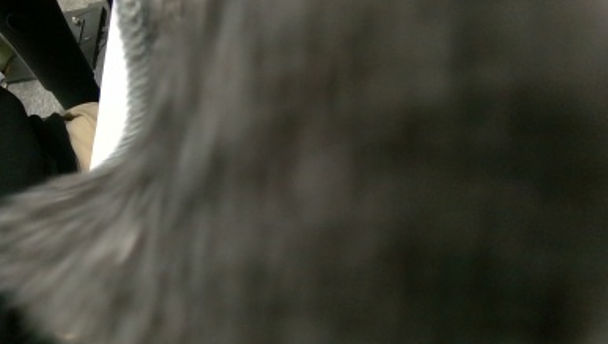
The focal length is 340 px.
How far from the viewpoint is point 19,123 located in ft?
0.773

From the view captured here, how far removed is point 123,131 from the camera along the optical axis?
0.154 meters

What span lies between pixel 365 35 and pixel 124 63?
172 millimetres

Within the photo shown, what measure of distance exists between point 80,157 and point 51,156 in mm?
20

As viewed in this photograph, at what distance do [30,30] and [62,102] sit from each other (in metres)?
0.116

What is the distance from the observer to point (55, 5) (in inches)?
14.17

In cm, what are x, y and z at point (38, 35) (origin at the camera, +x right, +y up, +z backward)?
(-28.8, 14.8, -36.1)

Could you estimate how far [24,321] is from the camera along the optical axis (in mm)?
180

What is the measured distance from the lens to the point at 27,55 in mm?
379

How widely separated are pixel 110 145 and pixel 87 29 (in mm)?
1323

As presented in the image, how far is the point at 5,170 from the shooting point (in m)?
0.206

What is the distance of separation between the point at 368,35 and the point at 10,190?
247 millimetres

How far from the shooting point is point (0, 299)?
17.6cm

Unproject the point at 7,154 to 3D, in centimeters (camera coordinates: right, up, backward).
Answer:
(-19.1, 1.1, -21.3)

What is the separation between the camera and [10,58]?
1156 mm

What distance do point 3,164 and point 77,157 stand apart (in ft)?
0.188

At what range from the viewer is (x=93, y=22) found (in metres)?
1.191

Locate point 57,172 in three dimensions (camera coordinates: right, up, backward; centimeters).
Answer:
(-17.9, 0.0, -24.1)
